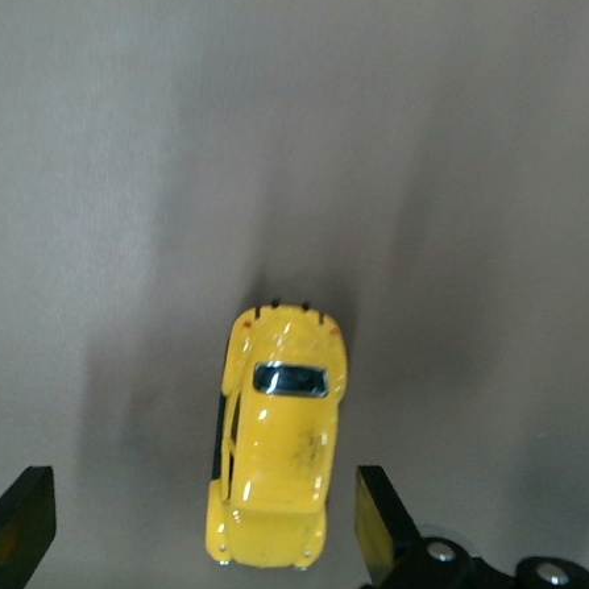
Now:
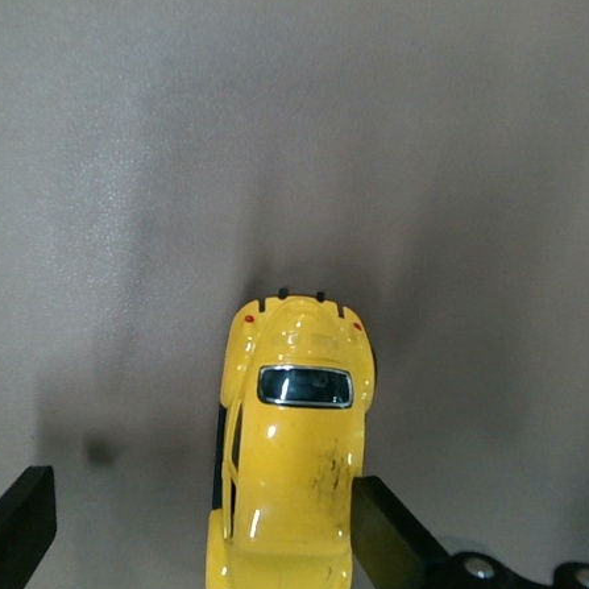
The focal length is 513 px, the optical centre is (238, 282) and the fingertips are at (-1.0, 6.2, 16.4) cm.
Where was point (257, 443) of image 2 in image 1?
[251, 424]
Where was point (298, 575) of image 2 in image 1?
[282, 530]
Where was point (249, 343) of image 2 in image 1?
[247, 344]
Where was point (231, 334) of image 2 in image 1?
[232, 335]
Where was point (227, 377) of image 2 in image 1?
[228, 371]
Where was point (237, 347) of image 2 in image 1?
[237, 347]
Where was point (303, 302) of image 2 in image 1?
[291, 311]
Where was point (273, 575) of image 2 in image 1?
[261, 530]
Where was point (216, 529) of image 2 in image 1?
[215, 494]
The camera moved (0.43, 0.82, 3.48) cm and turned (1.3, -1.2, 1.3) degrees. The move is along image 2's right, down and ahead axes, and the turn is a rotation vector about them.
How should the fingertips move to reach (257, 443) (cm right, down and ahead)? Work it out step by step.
Match in image 1: (251, 424)
Lens distortion: small
With the camera's turn undone = (251, 424) rotated by (-1.3, 1.2, -1.3) degrees = (265, 436)
Shift in x = 265 − 257 = 8 px, too small to triangulate
Depth ≈ 13.8 cm
Right of the camera = (x − centre x) × depth / focal length = (257 − 238) × 13.8 / 513 = 0.5 cm
Down from the camera = (y − centre y) × depth / focal length = (443 − 282) × 13.8 / 513 = 4.3 cm
From the fingertips = (right, down, depth) − fingertips = (0.5, 4.3, 13.8) − (-1.0, 6.2, 16.4) = (1.5, -1.9, -2.6) cm
Between the fingers? no
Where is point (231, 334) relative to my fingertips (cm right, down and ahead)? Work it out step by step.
Match in image 1: (232, 335)
Lens distortion: small
With the camera's turn undone = (232, 335) rotated by (-1.3, 1.2, -1.3) degrees = (244, 347)
Shift in x = 244 − 231 = 13 px
Pixels from centre = 244 − 238 = 6 px
Depth = (focal length × move right − pixels from centre × move ahead) / shift = (513 × 0.43 − 6 × 3.48) / 13 = (220.59 − 20.88) / 13 = 199.71 / 13 = 15.4 cm
Right of the camera = (x − centre x) × depth / focal length = (231 − 238) × 15.4 / 513 = -0.2 cm
Down from the camera = (y − centre y) × depth / focal length = (334 − 282) × 15.4 / 513 = 1.6 cm
From the fingertips = (right, down, depth) − fingertips = (-0.2, 1.6, 15.4) − (-1.0, 6.2, 16.4) = (0.8, -4.6, -1.0) cm
Between the fingers? no
